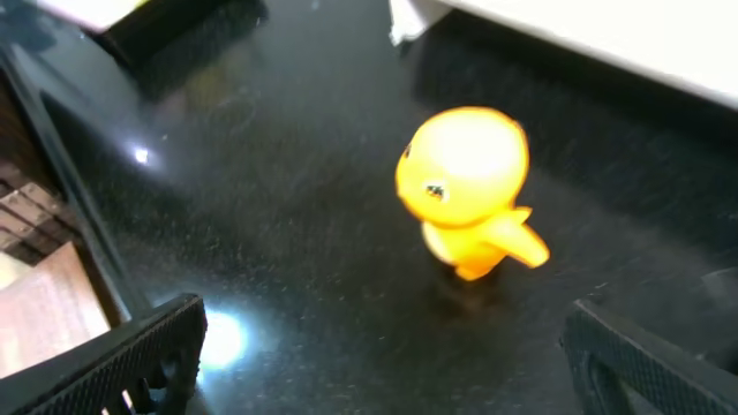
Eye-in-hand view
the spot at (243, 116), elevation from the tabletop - 0 mm
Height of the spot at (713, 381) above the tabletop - 203 mm
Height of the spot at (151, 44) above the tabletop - 16 mm
